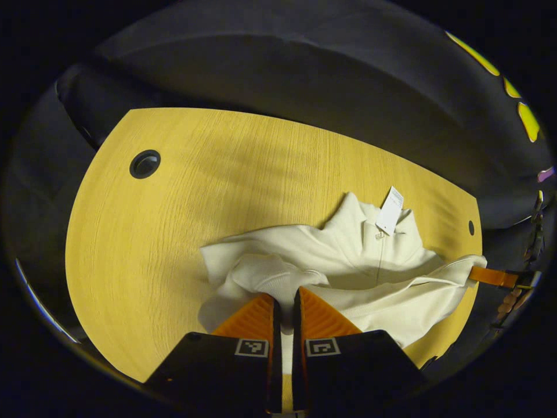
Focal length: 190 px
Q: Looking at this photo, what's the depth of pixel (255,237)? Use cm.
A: ~20.8 cm
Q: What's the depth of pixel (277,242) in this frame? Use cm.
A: ~21.0 cm
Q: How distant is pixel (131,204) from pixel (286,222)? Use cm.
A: ~21.3 cm
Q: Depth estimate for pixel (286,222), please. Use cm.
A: ~22.6 cm
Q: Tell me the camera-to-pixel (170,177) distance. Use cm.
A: ~21.3 cm
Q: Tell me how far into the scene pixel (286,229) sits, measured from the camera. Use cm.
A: ~21.5 cm
